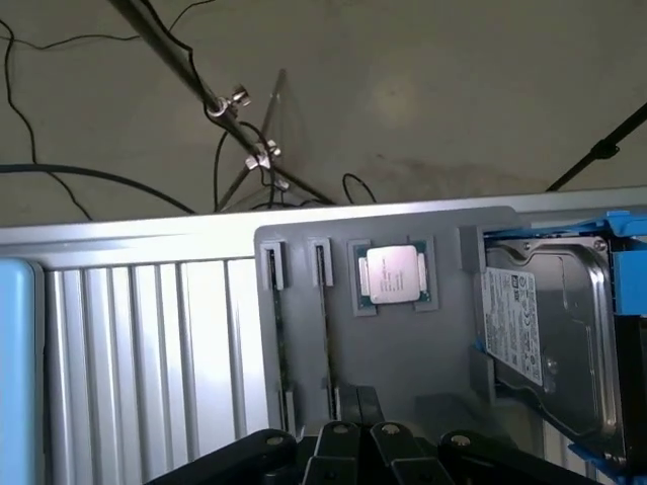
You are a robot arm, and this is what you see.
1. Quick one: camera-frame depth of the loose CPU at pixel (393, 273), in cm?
29.7 cm
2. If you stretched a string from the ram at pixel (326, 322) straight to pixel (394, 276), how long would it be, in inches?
2.5 in
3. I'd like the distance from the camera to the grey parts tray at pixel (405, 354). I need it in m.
0.310 m
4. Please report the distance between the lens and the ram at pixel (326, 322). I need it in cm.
31.0 cm
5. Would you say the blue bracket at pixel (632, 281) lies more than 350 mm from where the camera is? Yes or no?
No
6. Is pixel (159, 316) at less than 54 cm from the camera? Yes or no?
Yes
